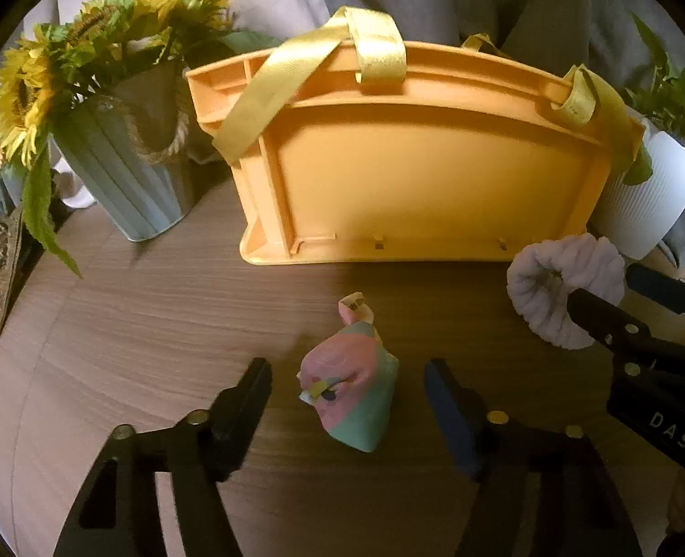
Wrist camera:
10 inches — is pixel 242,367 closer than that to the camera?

yes

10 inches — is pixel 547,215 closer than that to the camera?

yes

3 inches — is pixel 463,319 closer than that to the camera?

no

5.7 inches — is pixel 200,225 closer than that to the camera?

no

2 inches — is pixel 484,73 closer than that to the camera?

no

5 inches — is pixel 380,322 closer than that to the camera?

no

